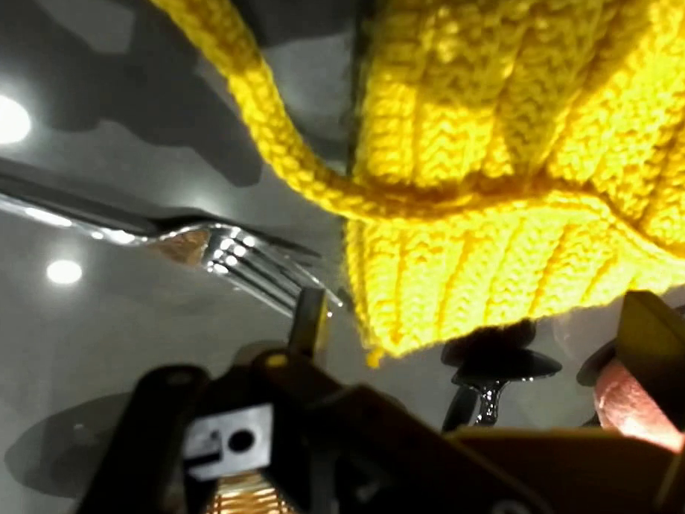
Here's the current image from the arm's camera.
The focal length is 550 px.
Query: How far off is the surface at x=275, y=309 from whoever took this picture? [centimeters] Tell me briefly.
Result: In this image, the depth of the surface at x=275, y=309 is roughly 23.9cm.
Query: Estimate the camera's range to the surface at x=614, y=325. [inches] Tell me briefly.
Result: The surface at x=614, y=325 is at a depth of 13.1in.
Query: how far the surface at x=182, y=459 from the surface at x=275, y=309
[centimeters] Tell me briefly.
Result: The real-world distance between the surface at x=182, y=459 and the surface at x=275, y=309 is approximately 14.9cm.
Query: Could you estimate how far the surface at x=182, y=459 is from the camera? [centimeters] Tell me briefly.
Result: Seen from the camera, the surface at x=182, y=459 lies at a depth of 9.0cm.
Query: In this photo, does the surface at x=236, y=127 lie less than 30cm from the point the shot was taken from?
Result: yes
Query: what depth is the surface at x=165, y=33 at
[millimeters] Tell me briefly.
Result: The surface at x=165, y=33 sits 142mm from the camera.
